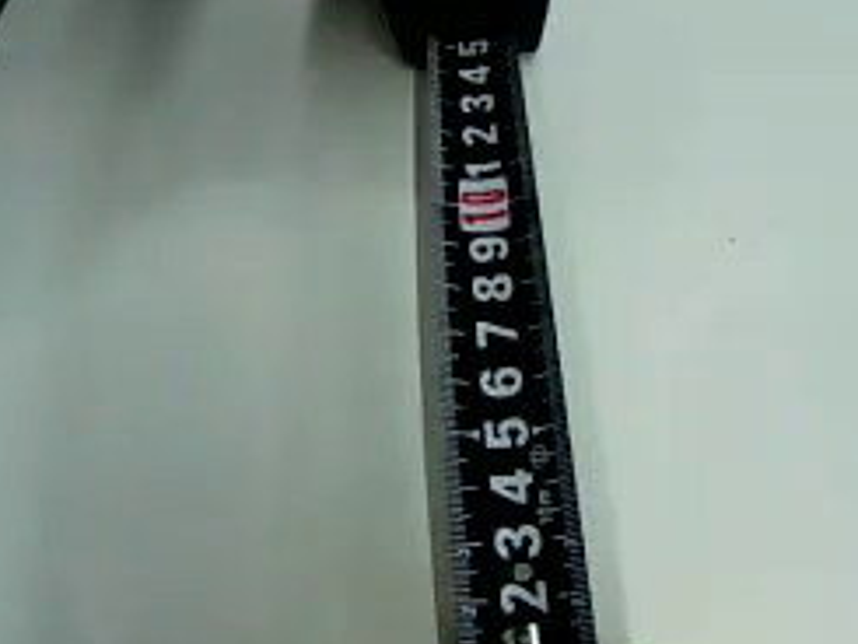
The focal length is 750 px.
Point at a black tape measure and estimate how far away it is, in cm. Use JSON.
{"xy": [513, 558], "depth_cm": 12.2}
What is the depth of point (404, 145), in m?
0.180
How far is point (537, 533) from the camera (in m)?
0.124
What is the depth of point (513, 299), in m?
0.144
